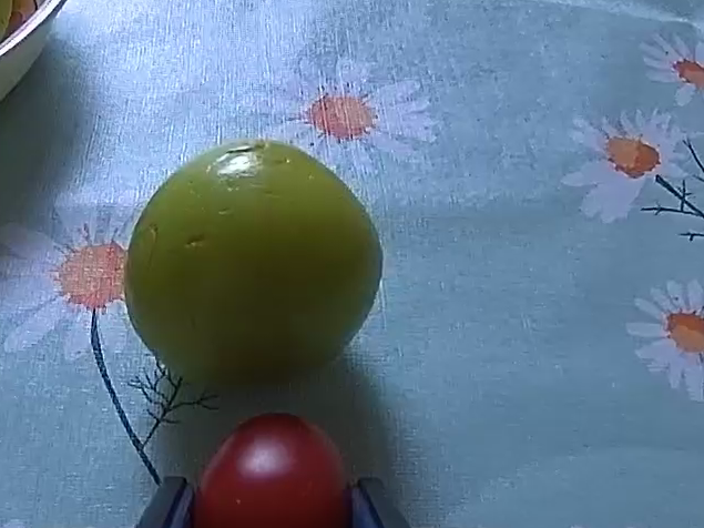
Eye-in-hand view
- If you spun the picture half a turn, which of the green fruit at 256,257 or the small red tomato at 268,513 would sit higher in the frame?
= the small red tomato
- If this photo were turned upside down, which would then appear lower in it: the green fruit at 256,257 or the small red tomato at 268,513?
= the green fruit
